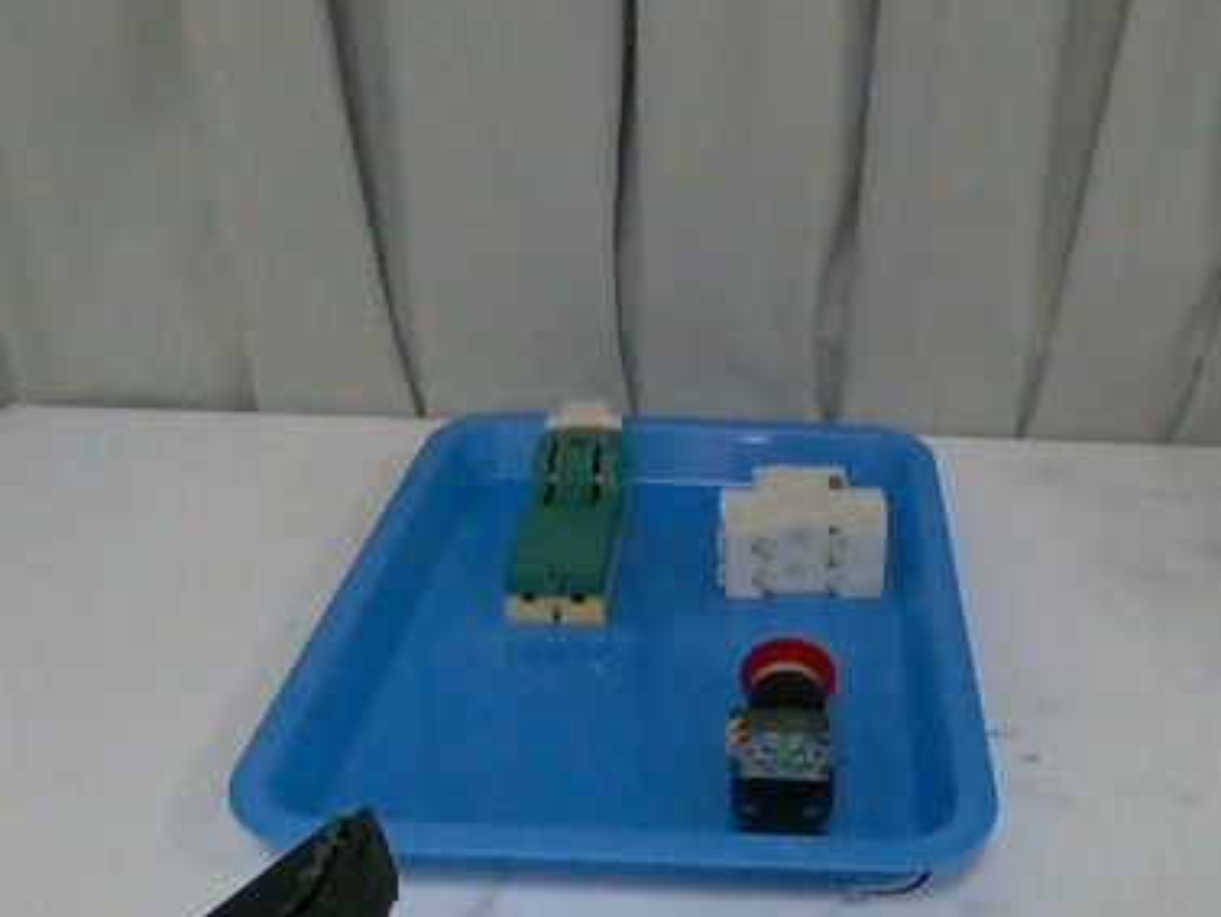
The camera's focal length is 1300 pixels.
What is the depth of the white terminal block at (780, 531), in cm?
58.3
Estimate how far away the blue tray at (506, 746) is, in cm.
51.8
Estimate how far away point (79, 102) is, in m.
0.639
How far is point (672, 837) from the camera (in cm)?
42.6
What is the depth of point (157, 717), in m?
0.517
